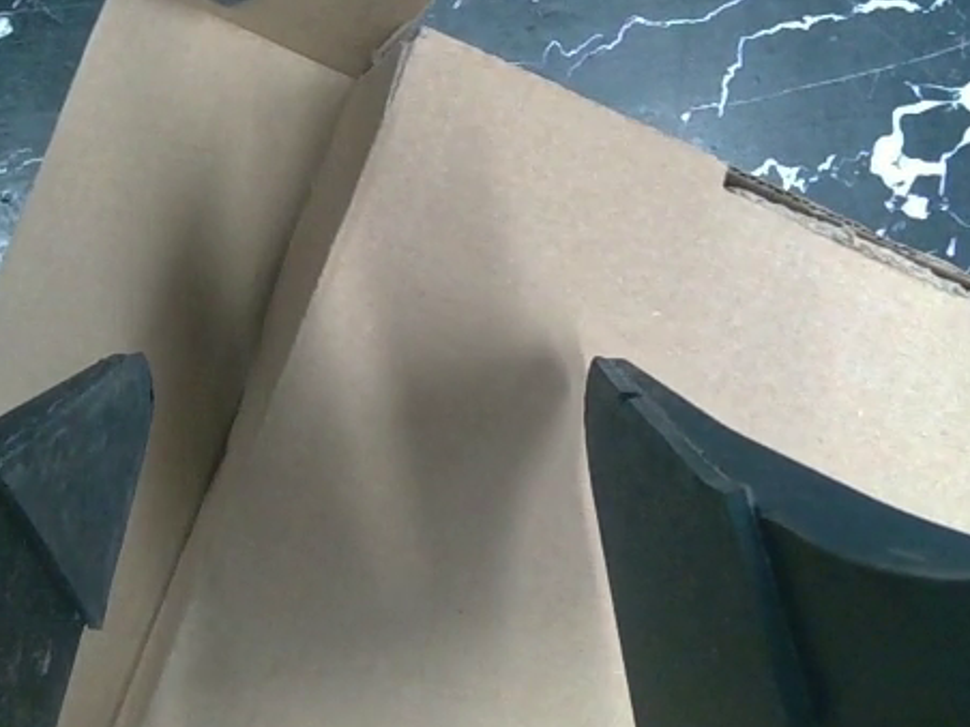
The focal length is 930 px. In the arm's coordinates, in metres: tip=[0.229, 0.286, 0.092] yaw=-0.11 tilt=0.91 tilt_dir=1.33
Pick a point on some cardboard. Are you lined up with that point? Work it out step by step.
Cardboard: at (348, 219)
Going straight down, the gripper lands at: (352, 371)
Gap right in the image ≈ 0.000 m
Gap up in the image ≈ 0.026 m
Image right, in the arm's axes = (cos(yaw), sin(yaw)) = (cos(-0.11), sin(-0.11)) = (0.994, -0.110)
Image up, in the arm's axes = (-sin(yaw), cos(yaw)) = (0.110, 0.994)
Move = gap right × image right + gap up × image up = 0.000 × (0.994, -0.110) + 0.026 × (0.110, 0.994) = (0.003, 0.026) m
Target = tip + move = (0.229, 0.286) + (0.003, 0.026) = (0.232, 0.312) m
Distance to move = √(0.003² + 0.026²) = 0.026 m
Lined up (within 0.02 m)? 0.026 ≥ 0.02, so no
